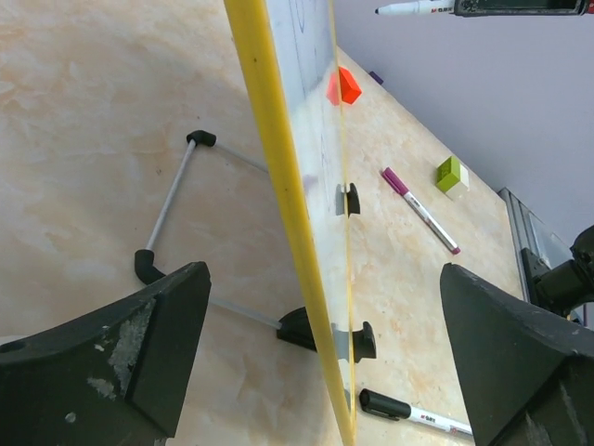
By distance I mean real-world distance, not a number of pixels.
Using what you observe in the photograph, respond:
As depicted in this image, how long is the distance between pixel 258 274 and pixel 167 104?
17.0 cm

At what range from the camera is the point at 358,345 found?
27.8 centimetres

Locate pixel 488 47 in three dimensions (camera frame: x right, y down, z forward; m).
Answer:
(0.349, -0.319, 0.705)

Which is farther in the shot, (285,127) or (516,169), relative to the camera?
(516,169)

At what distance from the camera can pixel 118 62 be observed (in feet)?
1.131

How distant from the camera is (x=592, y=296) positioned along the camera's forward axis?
527mm

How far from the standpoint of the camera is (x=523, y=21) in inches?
26.25

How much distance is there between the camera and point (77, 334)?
3.20 inches

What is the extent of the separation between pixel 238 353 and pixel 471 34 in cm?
71.3

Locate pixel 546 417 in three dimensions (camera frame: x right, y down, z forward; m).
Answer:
(0.049, 0.038, 0.075)

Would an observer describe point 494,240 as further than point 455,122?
No

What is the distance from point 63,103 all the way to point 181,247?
0.131 m

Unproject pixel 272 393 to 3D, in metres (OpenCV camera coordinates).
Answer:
(-0.015, 0.103, 0.244)

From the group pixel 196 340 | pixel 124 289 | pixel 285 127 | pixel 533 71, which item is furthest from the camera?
pixel 533 71

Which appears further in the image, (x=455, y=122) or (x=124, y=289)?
(x=455, y=122)

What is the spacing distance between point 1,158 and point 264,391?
7.96 inches

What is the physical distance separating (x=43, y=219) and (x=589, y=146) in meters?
0.883

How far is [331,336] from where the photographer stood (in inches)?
5.33

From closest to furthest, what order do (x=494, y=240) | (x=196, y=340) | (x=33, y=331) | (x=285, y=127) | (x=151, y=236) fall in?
(x=285, y=127) → (x=196, y=340) → (x=33, y=331) → (x=151, y=236) → (x=494, y=240)

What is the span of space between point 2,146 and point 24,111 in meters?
0.035

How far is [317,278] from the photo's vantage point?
112mm

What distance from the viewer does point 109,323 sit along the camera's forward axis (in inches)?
3.42

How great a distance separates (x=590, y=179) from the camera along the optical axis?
0.767m
